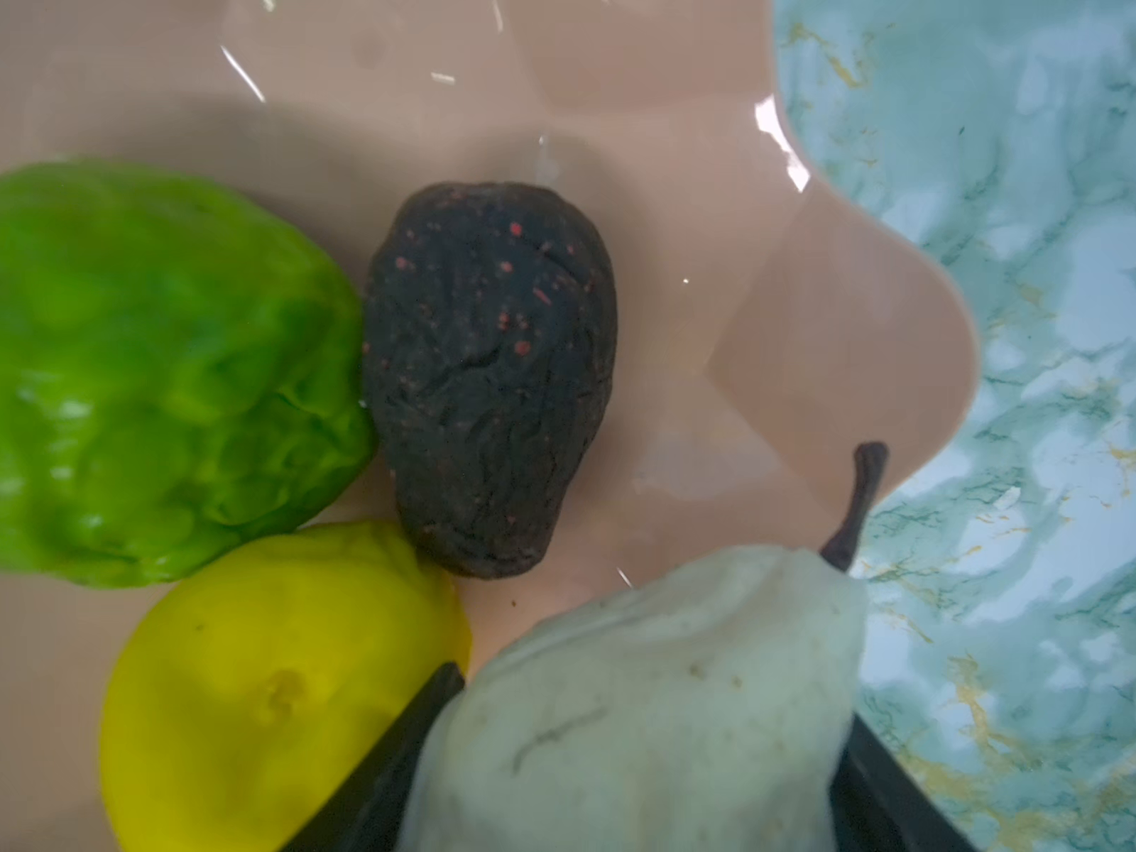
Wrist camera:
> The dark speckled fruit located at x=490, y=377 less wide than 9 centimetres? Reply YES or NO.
YES
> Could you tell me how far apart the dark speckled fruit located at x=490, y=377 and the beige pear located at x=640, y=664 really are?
4.9 centimetres
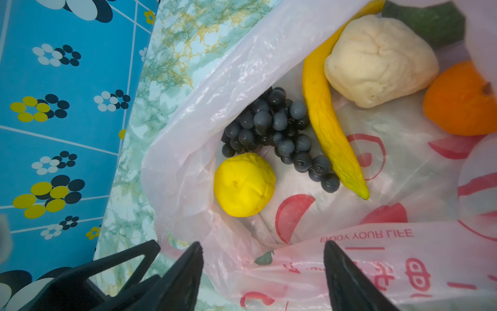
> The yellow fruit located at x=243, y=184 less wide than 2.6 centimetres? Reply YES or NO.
NO
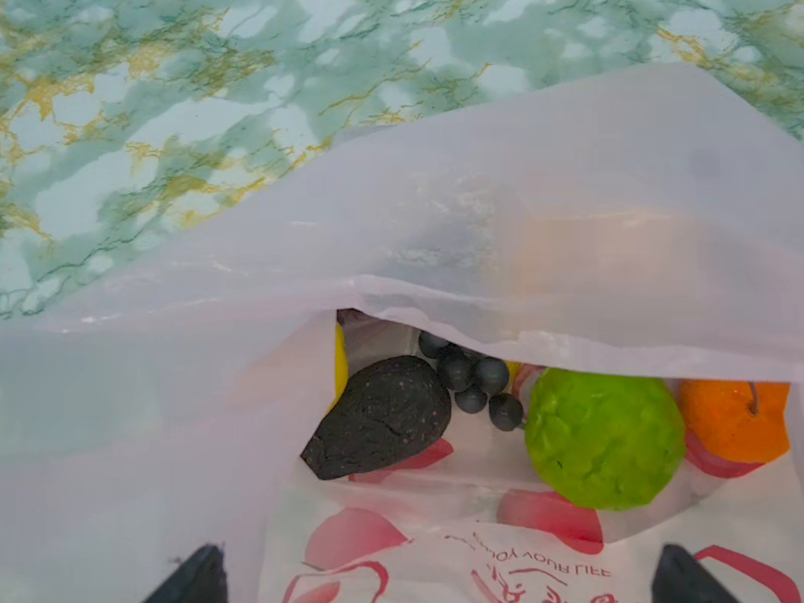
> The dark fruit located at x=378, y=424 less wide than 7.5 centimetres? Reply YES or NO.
YES
